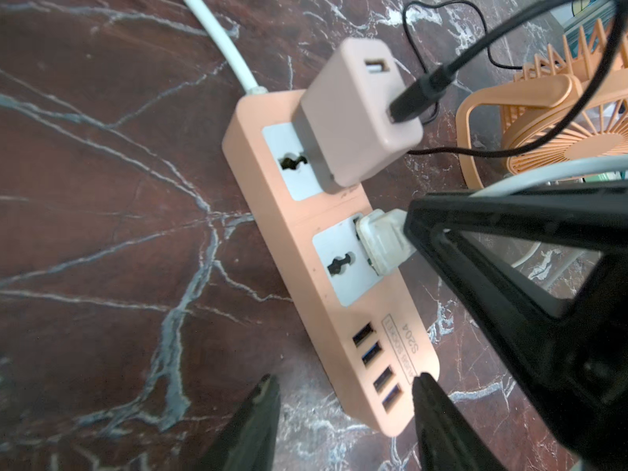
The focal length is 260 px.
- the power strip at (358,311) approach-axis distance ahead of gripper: 0.033 m
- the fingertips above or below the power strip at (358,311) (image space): below
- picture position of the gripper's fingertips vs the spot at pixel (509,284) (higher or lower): lower
